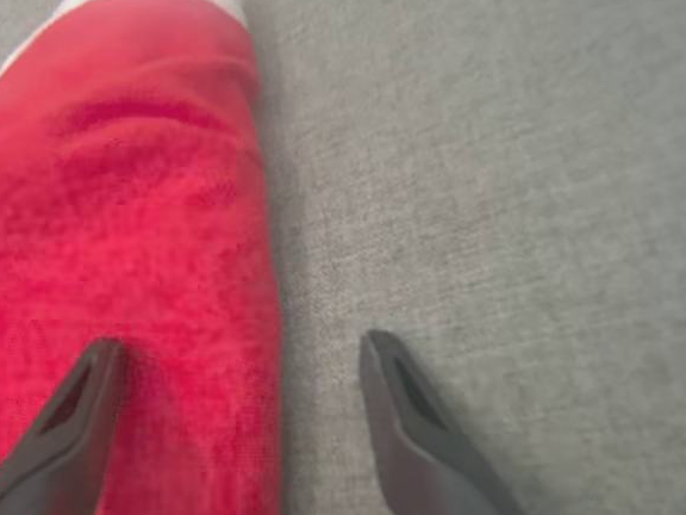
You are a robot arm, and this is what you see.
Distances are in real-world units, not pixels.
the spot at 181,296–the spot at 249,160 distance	2.7 cm.
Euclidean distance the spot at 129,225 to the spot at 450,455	6.1 cm.
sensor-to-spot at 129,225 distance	9.5 cm.
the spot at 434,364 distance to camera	9.2 cm.
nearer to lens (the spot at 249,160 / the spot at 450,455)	The spot at 450,455.
